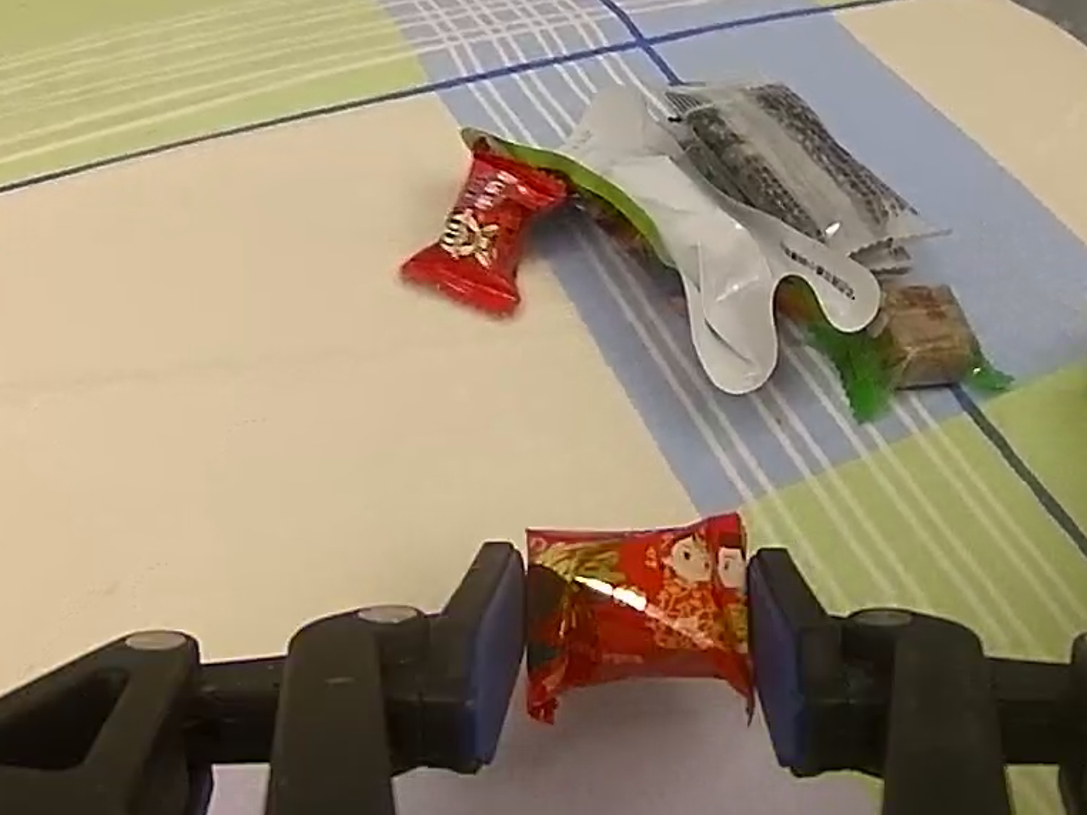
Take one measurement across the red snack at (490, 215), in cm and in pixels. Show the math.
Physical size ≈ 3.6 cm
Opposite edges: (454, 297), (515, 162)
Apparent size = sqrt((515 - 454)^2 + (297 - 162)^2) = 148 px
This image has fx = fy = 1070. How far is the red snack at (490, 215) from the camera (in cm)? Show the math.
Distance from the camera = focal length * physical size / apparent size = 1070 * 3.6 / 148 = 26.0 cm
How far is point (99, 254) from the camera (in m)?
0.250
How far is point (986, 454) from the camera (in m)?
0.230
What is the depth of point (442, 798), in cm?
16.2
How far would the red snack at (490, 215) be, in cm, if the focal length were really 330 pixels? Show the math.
Distance from the camera = focal length * physical size / apparent size = 330 * 3.6 / 148 = 8.0 cm
